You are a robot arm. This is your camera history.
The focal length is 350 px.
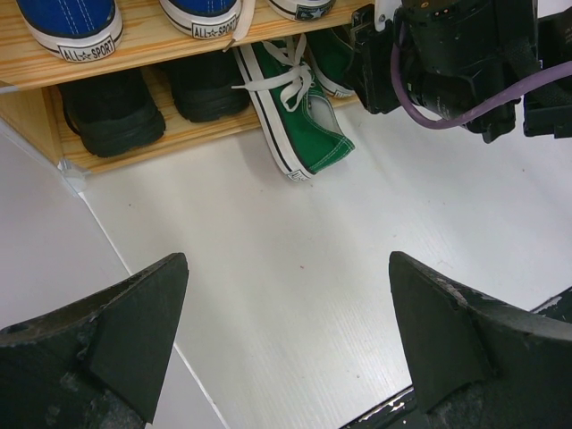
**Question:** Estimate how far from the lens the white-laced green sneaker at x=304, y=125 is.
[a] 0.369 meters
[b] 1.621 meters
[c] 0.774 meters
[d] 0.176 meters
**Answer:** a

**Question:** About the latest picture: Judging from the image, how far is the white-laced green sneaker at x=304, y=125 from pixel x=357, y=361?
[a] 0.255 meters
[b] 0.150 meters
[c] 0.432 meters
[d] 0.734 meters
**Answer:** a

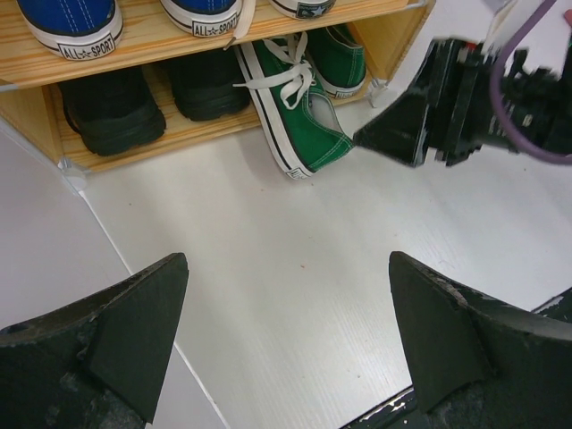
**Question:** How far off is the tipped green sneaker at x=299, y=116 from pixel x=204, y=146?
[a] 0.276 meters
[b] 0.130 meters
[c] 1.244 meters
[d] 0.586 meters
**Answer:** b

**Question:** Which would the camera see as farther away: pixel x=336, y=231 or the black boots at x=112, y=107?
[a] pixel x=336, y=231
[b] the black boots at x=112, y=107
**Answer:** a

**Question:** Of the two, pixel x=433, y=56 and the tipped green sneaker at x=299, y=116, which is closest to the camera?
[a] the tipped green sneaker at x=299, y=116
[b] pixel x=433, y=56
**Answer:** b

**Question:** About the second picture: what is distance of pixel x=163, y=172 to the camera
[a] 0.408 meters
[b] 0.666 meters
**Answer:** a

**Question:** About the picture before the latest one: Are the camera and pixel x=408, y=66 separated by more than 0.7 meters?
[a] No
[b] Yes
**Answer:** a

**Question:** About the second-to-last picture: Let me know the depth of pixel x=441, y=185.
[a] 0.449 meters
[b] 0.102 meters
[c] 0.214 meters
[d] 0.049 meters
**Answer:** a

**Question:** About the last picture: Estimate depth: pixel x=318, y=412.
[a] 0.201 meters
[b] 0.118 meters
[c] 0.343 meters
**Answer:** c

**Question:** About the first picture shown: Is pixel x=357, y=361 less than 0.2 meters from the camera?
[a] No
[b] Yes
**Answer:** a

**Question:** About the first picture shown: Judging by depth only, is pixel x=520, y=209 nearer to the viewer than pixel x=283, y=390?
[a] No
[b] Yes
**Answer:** a

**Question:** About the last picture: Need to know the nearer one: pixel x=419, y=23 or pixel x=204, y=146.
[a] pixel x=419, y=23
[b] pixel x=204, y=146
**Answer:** a

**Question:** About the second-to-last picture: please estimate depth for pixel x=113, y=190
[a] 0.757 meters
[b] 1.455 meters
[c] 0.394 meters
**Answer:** c

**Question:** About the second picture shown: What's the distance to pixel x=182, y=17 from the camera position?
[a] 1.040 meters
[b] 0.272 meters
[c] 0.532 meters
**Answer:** b

